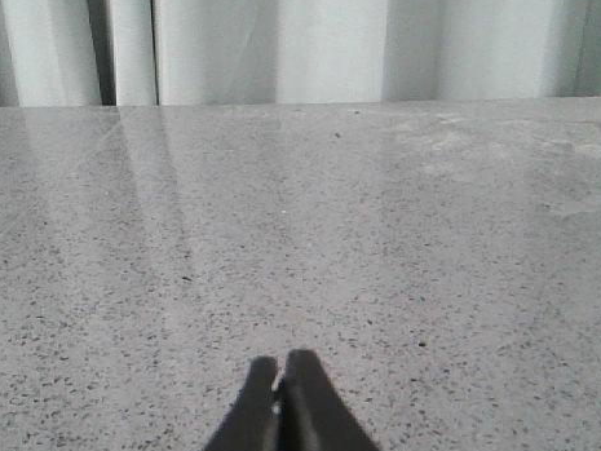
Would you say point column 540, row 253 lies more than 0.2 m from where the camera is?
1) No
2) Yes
2
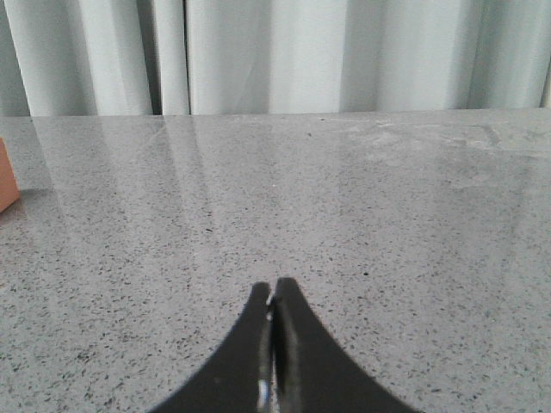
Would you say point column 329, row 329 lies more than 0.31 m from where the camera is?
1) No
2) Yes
1
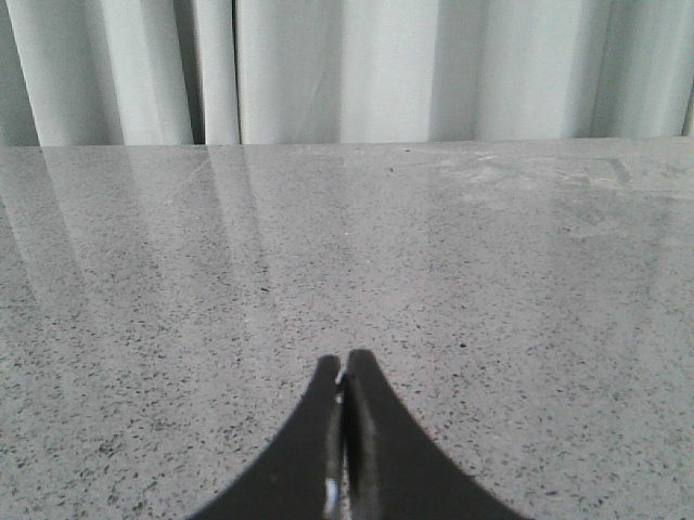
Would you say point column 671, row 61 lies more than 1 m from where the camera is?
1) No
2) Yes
1
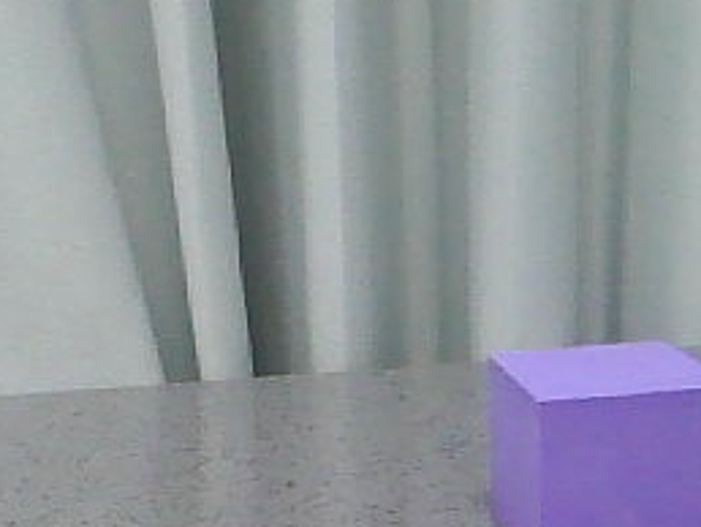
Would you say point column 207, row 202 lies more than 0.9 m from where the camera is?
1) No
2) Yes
1
